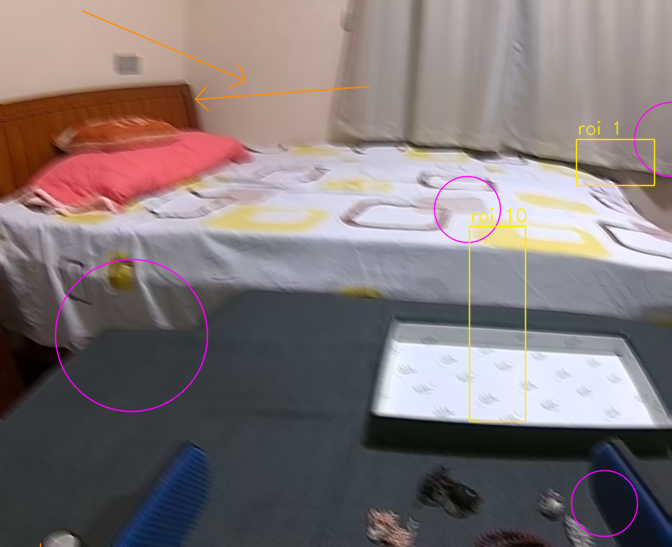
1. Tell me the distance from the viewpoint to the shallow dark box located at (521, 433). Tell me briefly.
Roughly 39.5 centimetres.
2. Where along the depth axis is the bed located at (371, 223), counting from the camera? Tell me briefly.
Around 95.4 centimetres.
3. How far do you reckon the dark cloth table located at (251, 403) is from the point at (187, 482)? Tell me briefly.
I'd say 41.8 centimetres.
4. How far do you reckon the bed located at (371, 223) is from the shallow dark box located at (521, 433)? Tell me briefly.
Somewhere around 62.3 centimetres.
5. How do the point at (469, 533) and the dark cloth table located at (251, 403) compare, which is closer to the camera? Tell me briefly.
The point at (469, 533) is closest.
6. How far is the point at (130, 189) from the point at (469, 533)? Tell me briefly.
Roughly 126.2 centimetres.
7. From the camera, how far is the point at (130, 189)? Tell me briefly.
125.6 centimetres from the camera.
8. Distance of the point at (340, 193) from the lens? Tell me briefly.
123.0 centimetres or so.
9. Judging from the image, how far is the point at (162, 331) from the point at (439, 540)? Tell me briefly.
About 50.3 centimetres, straight-line.
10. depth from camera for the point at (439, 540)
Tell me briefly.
About 32.2 centimetres.
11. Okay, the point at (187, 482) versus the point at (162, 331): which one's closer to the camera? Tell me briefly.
Closer: the point at (187, 482)
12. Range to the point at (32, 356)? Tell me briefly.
125.6 centimetres from the camera.
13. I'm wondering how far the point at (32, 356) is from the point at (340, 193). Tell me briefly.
I'd say 110.9 centimetres.
